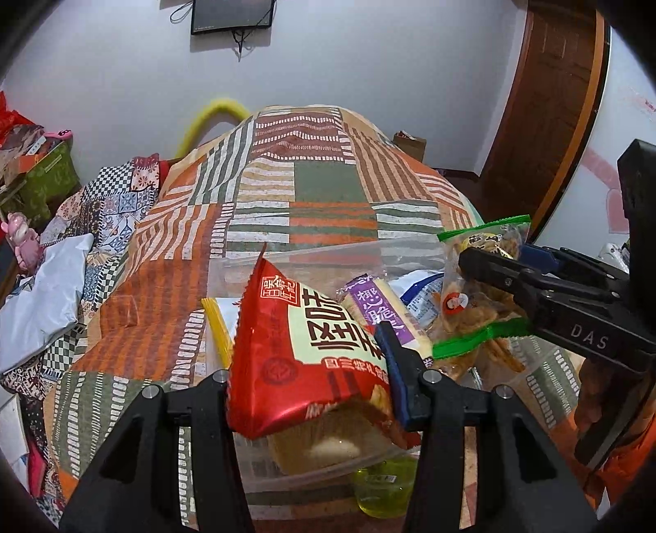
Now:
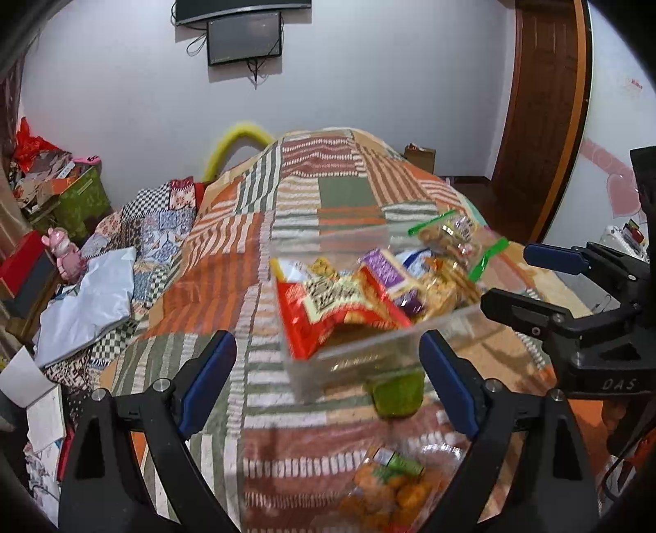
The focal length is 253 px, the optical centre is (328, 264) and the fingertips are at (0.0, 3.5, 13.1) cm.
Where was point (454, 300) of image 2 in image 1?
[474, 359]
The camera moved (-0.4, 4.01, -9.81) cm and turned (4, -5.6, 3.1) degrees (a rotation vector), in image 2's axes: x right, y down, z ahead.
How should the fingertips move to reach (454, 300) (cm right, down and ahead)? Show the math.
Match in image 1: (474, 359)
Lens distortion: too large to triangulate
Depth by eye ≈ 23.9 cm
Right of the camera ≈ 13.1 cm
Down from the camera ≈ 3.8 cm
Offset = (right, down, depth) − fingertips = (13.1, 3.8, 23.9) − (0.0, 3.5, 13.1) = (13.1, 0.3, 10.8) cm
Between the fingers? no
